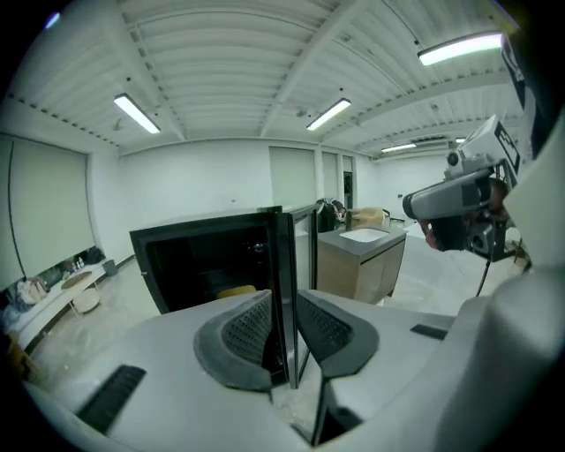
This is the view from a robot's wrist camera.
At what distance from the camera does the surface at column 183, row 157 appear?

approximately 9.0 ft

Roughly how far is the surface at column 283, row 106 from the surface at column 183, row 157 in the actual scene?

approximately 9.0 ft

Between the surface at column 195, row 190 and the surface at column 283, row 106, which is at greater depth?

the surface at column 195, row 190

